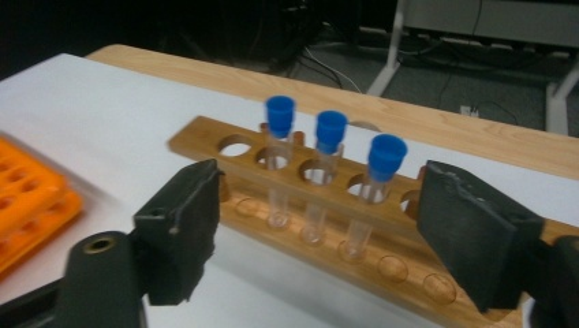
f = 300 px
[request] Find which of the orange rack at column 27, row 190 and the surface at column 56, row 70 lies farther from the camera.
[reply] the surface at column 56, row 70
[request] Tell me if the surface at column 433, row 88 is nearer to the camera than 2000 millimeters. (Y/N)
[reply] Y
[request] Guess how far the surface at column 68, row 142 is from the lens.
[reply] 35.0 centimeters
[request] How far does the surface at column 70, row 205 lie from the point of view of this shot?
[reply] 25.3 centimeters
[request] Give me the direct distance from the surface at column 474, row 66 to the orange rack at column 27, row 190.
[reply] 193.9 centimeters
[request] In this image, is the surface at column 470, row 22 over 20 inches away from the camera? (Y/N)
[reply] Y
